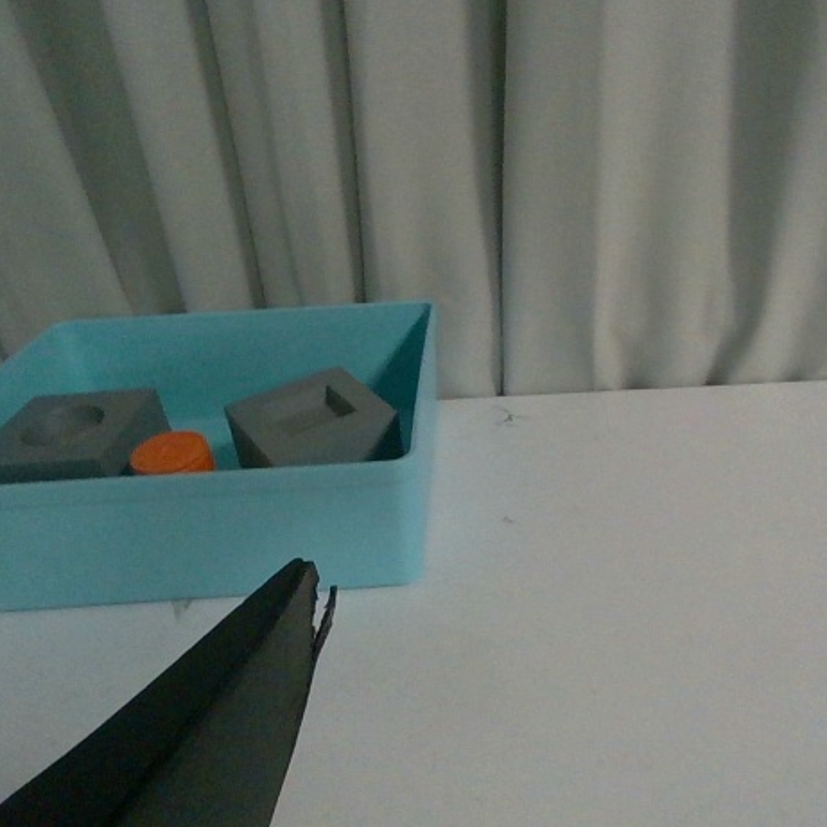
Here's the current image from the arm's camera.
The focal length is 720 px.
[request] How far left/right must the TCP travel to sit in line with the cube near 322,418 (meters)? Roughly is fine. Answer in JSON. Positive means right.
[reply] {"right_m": -0.15}
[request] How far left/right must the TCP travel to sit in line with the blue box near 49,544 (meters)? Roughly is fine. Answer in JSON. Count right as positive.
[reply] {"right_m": -0.29}
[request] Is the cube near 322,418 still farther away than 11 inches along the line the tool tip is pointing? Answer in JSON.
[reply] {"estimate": true}
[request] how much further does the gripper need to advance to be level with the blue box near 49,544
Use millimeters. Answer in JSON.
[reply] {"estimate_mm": 246}
